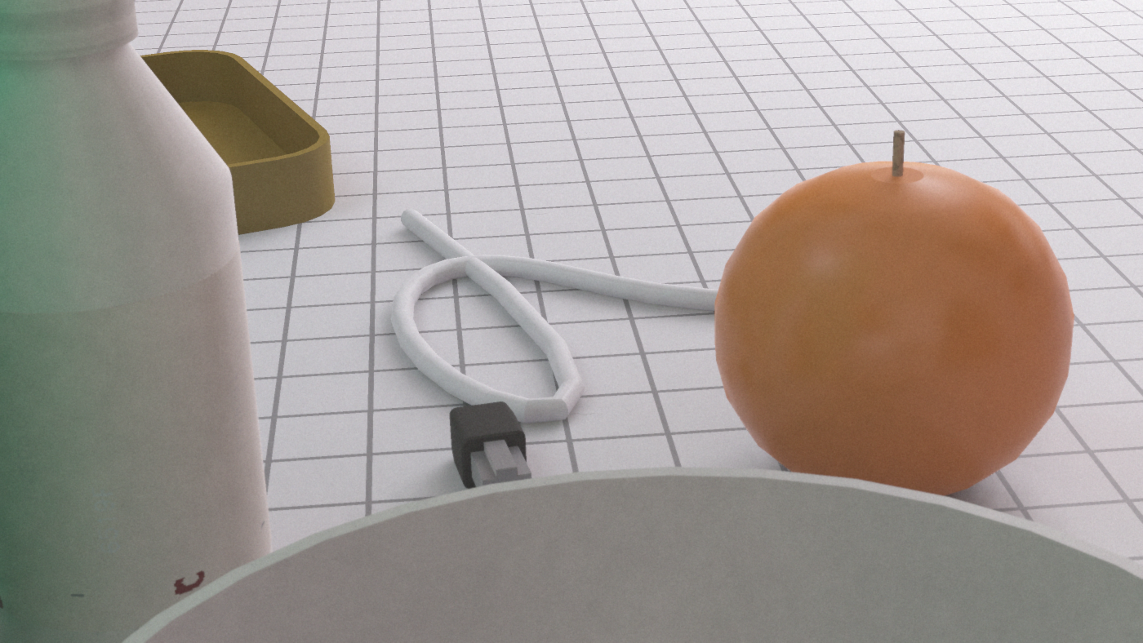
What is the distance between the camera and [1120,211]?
601 millimetres

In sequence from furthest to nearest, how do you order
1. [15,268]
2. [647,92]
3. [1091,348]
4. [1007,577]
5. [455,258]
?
[647,92] > [455,258] > [1091,348] > [15,268] > [1007,577]

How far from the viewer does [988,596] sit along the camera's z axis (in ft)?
0.94

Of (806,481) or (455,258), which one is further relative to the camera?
(455,258)

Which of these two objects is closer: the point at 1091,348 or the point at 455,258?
the point at 1091,348

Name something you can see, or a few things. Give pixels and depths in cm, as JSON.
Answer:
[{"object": "plug", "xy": [487, 445], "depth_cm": 43.0}]

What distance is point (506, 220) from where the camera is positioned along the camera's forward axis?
0.61 meters

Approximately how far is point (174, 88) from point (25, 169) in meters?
0.43

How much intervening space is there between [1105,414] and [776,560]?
192 mm

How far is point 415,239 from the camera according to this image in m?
0.60

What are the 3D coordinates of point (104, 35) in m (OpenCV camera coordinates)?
(-0.085, -0.052, 0.329)

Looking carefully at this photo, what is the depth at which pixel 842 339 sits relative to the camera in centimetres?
38.5

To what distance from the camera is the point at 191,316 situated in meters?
0.34

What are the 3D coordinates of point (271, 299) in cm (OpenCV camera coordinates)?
(-9.1, -0.7, 55.2)

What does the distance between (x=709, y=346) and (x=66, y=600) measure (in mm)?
214

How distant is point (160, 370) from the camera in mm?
340

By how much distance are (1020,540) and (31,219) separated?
0.18 metres

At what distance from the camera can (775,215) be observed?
1.344 feet
